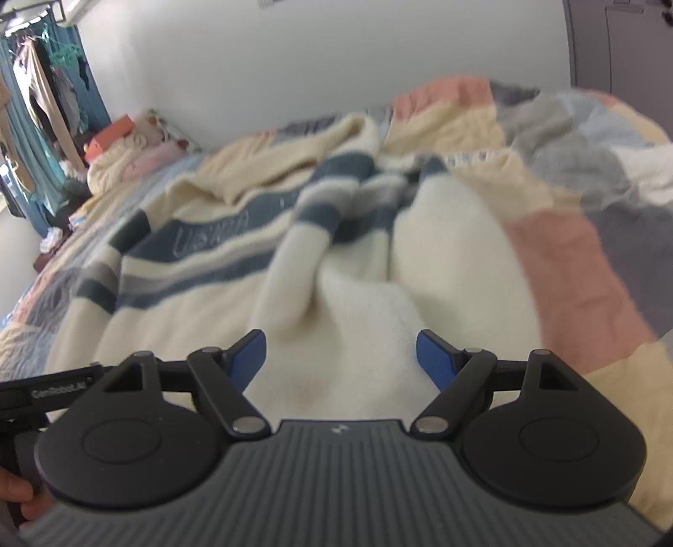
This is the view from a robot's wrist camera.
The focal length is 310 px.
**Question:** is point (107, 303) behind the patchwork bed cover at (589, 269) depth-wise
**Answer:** yes

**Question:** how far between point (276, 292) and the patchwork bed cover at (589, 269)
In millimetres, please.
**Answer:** approx 266 mm

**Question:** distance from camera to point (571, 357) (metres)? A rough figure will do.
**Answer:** The camera is 0.16 m from point (571, 357).

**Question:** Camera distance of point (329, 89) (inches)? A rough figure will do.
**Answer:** The camera is 60 in from point (329, 89).

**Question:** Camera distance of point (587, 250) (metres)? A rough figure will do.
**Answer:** Approximately 0.22 m.

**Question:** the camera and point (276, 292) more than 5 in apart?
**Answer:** yes

